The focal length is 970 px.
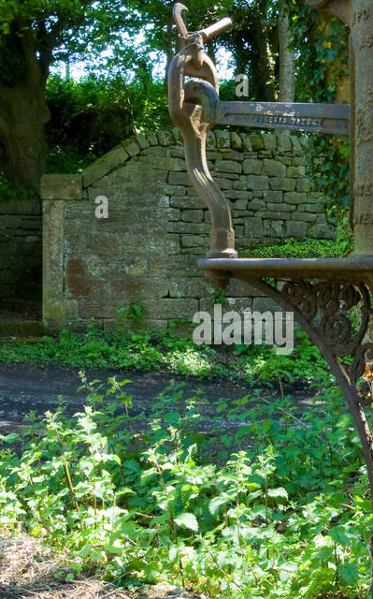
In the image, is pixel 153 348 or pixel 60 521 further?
pixel 153 348

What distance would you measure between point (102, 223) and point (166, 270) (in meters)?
1.05

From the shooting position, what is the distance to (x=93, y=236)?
42.9ft

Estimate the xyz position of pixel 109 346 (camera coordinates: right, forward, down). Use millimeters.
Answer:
(-957, 12301, 598)

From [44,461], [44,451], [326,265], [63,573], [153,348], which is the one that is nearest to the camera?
[326,265]

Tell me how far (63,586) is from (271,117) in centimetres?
259

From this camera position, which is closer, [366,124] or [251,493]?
[366,124]

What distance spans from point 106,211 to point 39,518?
26.7 feet

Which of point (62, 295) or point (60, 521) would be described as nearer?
point (60, 521)

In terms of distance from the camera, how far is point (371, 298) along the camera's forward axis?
9.03 ft

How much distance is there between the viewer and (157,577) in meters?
4.42

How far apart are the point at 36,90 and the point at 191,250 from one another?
488cm

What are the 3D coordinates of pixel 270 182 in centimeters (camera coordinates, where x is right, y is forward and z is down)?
(119, 1385, -164)

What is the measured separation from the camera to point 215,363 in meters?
11.9

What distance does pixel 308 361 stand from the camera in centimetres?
1130

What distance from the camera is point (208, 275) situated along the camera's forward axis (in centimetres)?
295

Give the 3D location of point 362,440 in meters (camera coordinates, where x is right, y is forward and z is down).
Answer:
(0.49, 2.68, 0.39)

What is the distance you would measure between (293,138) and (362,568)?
10532mm

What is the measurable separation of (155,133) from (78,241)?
178cm

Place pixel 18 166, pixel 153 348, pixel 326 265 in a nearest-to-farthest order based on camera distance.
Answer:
1. pixel 326 265
2. pixel 153 348
3. pixel 18 166

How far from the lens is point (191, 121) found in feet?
9.49

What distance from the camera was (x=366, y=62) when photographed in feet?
8.57

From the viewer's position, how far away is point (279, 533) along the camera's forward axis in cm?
531
